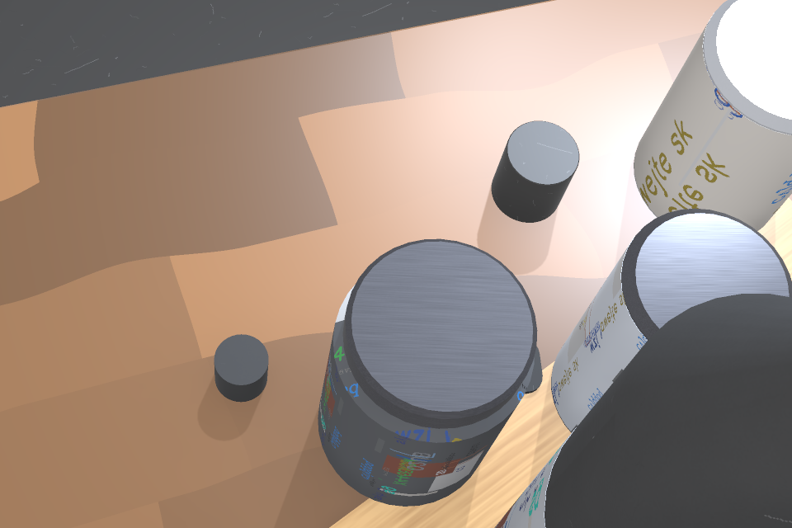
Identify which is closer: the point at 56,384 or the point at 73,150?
the point at 56,384

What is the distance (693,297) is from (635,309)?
0.02m

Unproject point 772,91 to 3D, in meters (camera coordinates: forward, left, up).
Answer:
(0.512, -0.155, 0.071)

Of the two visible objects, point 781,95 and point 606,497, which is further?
point 781,95

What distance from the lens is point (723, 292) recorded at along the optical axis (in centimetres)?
45.6

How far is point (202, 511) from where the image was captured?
525 mm

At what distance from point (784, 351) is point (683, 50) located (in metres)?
0.41

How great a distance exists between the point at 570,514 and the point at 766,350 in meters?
0.09

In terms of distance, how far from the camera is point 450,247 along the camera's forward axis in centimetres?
45.5

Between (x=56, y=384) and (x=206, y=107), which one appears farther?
(x=206, y=107)

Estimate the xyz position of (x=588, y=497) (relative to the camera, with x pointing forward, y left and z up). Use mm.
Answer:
(332, -51, -62)

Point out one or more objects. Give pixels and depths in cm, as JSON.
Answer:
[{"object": "cylinder", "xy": [535, 171], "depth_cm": 56.9}, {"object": "jar", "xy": [424, 370], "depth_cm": 43.3}]

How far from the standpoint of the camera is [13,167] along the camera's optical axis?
1.909ft

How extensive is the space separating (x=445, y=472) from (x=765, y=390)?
0.23 metres

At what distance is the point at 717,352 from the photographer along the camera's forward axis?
29.4 cm

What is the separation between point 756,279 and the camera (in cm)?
46.0

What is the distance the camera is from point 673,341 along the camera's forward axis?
31.3cm

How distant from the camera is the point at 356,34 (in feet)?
5.22
